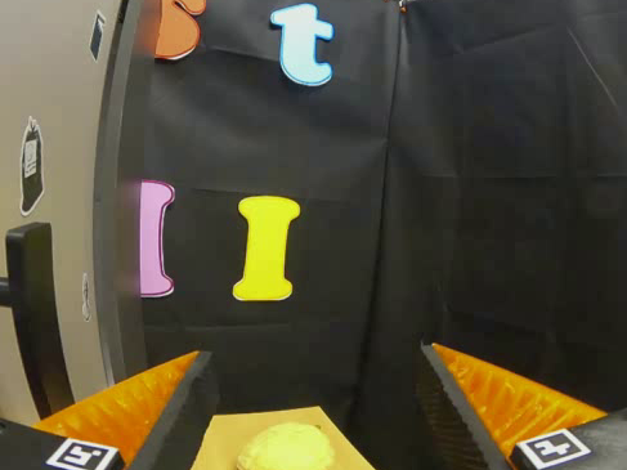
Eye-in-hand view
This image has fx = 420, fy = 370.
The point at (564, 326) sits 602 millimetres from the camera.
A straight line from the point at (616, 282) to the point at (404, 155) would be 647 millimetres long.
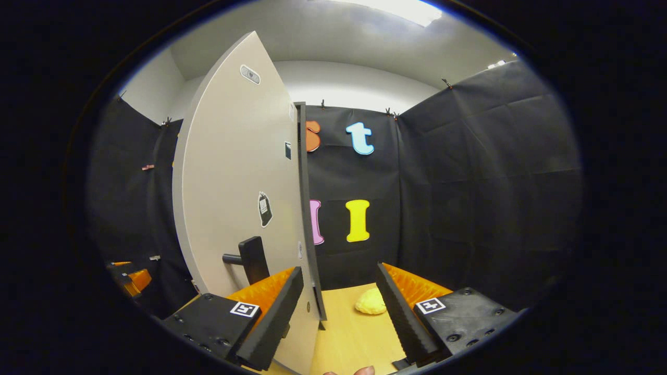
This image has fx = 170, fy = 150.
The point at (346, 183) sits 1016 millimetres from the camera.
A straight line from the point at (348, 113) to the point at (338, 95) would be 285 millimetres long.
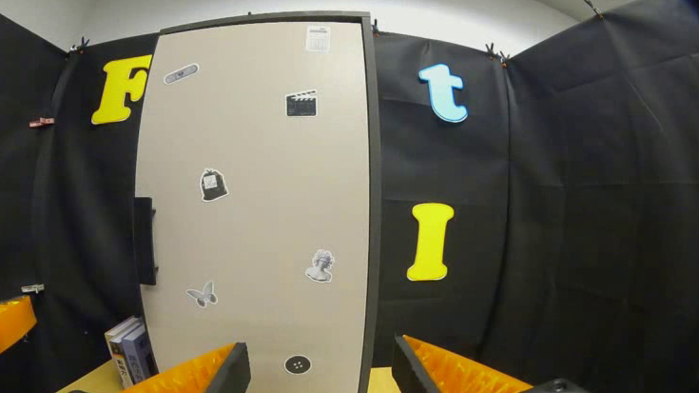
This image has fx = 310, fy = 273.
The point at (349, 113) sits 377 millimetres from the camera.
A straight line from the point at (155, 79) to the point at (473, 235) would be 1058 millimetres long.
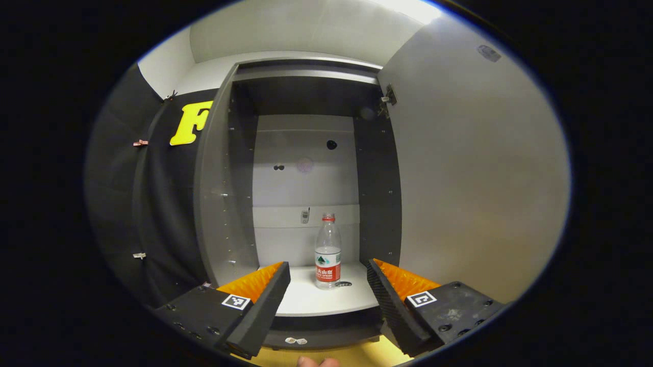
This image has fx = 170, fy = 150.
The point at (304, 246) sits 499 millimetres from the camera.
A straight line from the point at (407, 72) to the point at (345, 105) would be 287 millimetres long.
